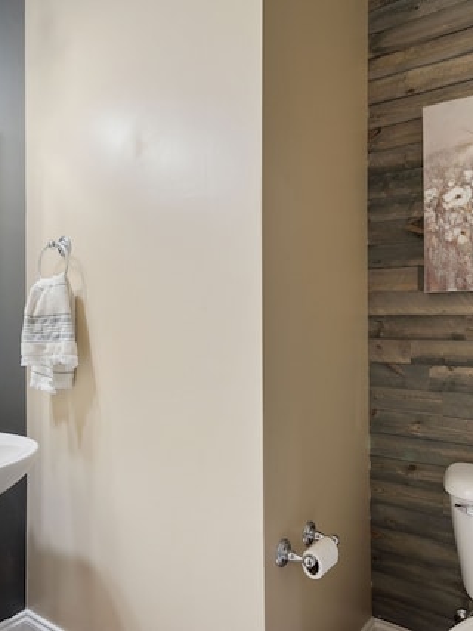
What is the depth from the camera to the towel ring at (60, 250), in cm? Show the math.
Edge pixels: (66, 236), (66, 274)
Real span across the view ≈ 13.7 cm
Apparent span = 274 − 236 = 38 px
Focal length ≈ 460 px
Distance from the camera = focal length × real span ÷ apparent span = 460 × 13.7 ÷ 38 = 165.8 cm
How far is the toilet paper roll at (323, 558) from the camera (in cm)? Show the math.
Edge pixels: (320, 536), (320, 578)
Real span across the view ≈ 11.3 cm
Apparent span = 578 − 536 = 42 px
Distance from the camera = focal length × real span ÷ apparent span = 460 × 11.3 ÷ 42 = 123.8 cm
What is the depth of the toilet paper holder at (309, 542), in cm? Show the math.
Edge pixels: (277, 544), (339, 544)
Real span across the view ≈ 16.5 cm
Apparent span = 339 − 277 = 62 px
Distance from the camera = focal length × real span ÷ apparent span = 460 × 16.5 ÷ 62 = 122.4 cm
